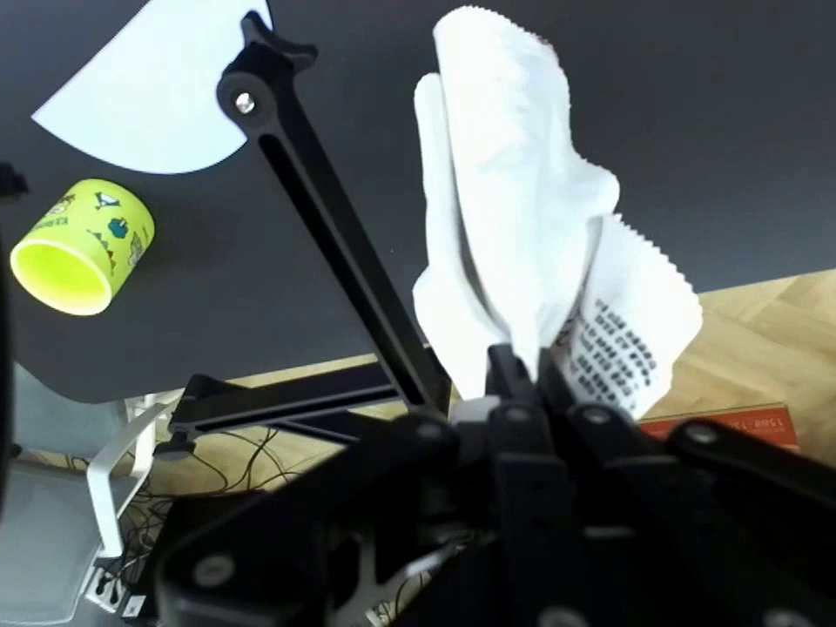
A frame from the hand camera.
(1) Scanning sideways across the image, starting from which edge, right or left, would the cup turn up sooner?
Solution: Left
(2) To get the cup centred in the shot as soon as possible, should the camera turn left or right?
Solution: Left
